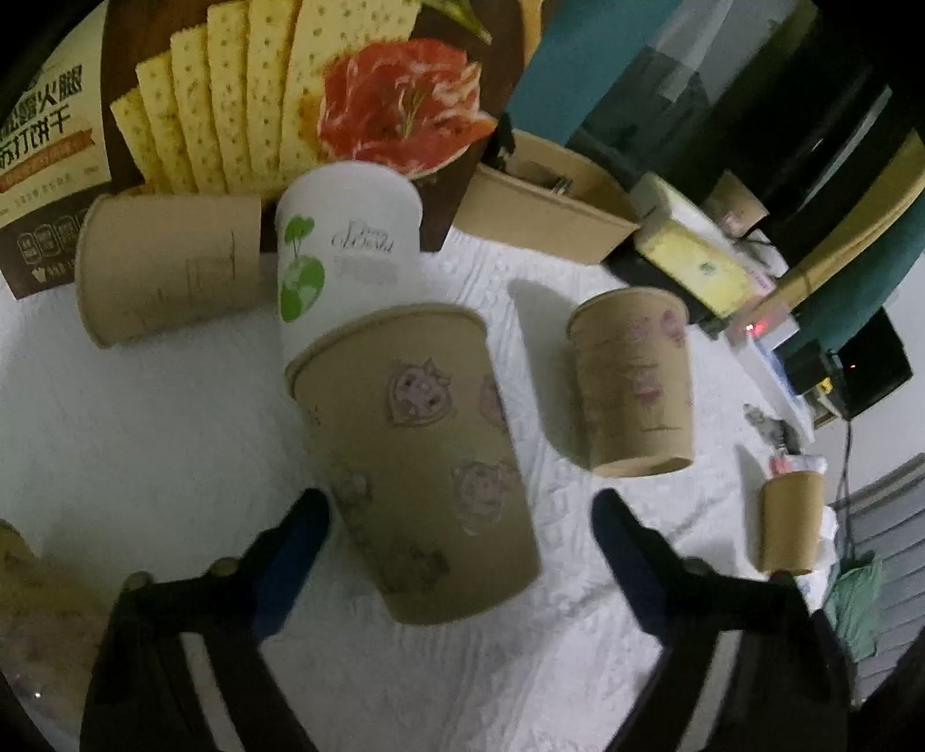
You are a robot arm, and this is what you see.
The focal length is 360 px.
If the gripper is at the image centre, which way, right or left, must it move in the image to reach the plain cup at column 188, row 239? Left
If you crop this photo from the top edge downward, is the patterned cup at column 396, row 395 the last of the two to be cut away, compared with the plain cup at column 188, row 239? Yes
Of the white cup at column 348, row 222 or the plain cup at column 188, row 239, which would a right-moving sweep hit last? The white cup
